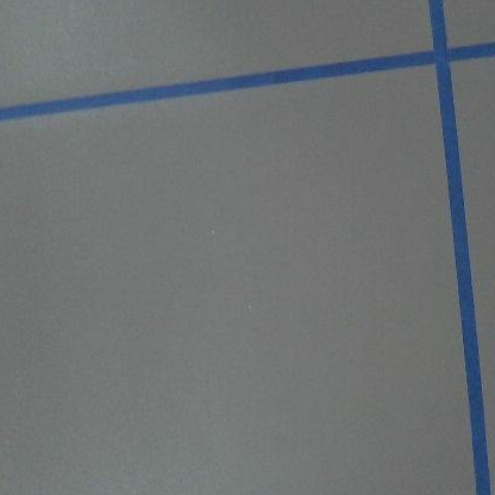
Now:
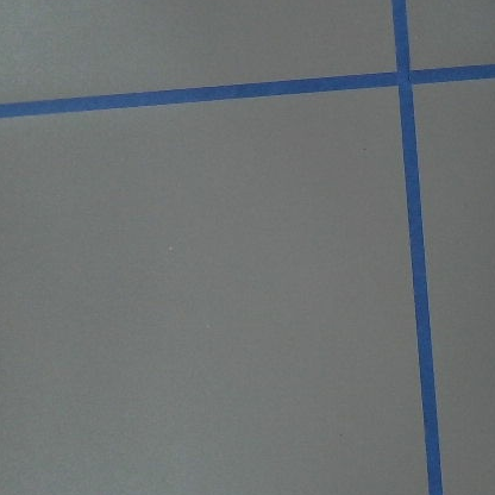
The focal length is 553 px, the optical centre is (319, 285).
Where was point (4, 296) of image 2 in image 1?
[57, 284]
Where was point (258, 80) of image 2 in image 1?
[296, 65]
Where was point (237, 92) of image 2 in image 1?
[275, 78]
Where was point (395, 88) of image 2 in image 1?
[432, 67]
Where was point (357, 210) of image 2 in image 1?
[397, 189]
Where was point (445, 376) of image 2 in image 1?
[491, 355]
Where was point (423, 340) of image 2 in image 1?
[467, 319]
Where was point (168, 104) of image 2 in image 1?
[209, 93]
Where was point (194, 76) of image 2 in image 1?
[233, 65]
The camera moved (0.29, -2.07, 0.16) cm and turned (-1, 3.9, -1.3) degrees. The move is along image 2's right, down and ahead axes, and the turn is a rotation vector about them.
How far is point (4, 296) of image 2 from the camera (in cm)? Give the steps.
In image 1: (57, 284)
Lens distortion: small
Corrected for the turn = (57, 284) rotated by (1, -3.9, 1.3) degrees = (9, 268)
Parallax in y = 268 - 296 = -28 px
Pixels from centre = 268 - 285 = -17 px
Depth = (focal length × move down - pixels from centre × move ahead) / parallax = (553 × (-2.07) - (-17) × 0.16) / (-28) = (-1144.71 - (-2.72)) / (-28) = -1141.99 / (-28) = 40.8 cm
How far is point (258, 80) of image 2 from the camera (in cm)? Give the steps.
In image 1: (296, 65)
Lens distortion: small
Corrected for the turn = (296, 65) rotated by (1, -3.9, 1.3) degrees = (263, 52)
Parallax in y = 52 - 80 = -28 px
Pixels from centre = 52 - 285 = -233 px
Depth = (focal length × move down - pixels from centre × move ahead) / parallax = (553 × (-2.07) - (-233) × 0.16) / (-28) = (-1144.71 - (-37.28)) / (-28) = -1107.43 / (-28) = 39.6 cm
